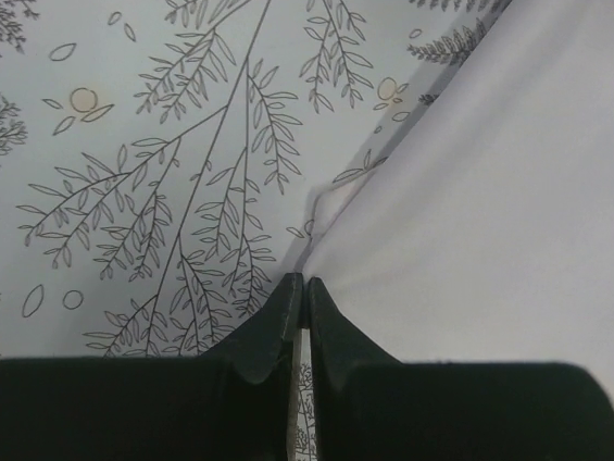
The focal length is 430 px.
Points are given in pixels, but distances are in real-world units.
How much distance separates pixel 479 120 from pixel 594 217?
66 mm

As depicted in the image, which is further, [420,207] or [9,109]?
[420,207]

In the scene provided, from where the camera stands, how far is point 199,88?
0.135 meters

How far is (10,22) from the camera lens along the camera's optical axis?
0.119 metres

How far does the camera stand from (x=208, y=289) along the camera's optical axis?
146 millimetres

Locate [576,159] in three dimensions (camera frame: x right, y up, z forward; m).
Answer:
(0.106, 0.028, 0.167)

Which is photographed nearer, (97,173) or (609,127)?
(97,173)

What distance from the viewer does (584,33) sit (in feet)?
0.521

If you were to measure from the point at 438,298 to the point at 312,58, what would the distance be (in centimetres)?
9.9

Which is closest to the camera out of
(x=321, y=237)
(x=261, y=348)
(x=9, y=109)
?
(x=261, y=348)

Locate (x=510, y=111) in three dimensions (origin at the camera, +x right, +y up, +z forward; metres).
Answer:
(0.076, 0.044, 0.159)

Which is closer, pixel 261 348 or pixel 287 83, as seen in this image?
pixel 261 348

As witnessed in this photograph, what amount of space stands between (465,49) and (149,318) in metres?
0.149

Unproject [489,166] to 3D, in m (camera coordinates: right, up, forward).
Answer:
(0.069, 0.024, 0.160)

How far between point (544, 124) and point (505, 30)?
0.038 metres

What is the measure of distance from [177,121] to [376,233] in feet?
0.256

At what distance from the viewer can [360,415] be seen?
3.2 cm

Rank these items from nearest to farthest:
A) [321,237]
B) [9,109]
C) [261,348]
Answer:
[261,348], [9,109], [321,237]

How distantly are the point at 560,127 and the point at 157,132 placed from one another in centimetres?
14.8

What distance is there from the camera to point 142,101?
0.430 ft

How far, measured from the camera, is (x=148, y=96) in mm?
131

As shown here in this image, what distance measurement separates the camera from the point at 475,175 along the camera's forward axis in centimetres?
16.0

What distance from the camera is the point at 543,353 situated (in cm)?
17.7
